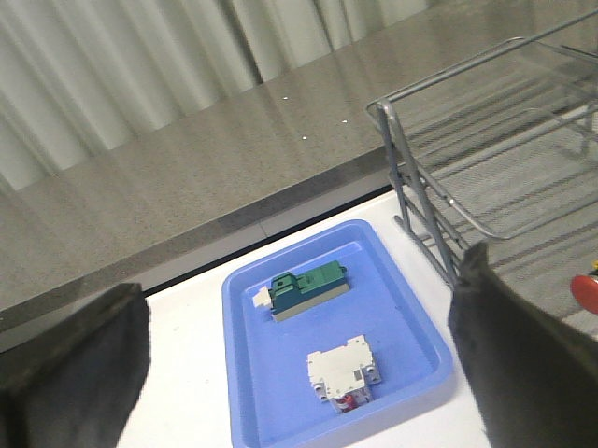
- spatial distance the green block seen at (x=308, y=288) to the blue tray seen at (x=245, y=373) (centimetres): 13.6
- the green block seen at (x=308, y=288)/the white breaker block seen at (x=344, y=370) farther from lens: green block
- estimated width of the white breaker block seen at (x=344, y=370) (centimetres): 7.2
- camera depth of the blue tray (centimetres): 57.7
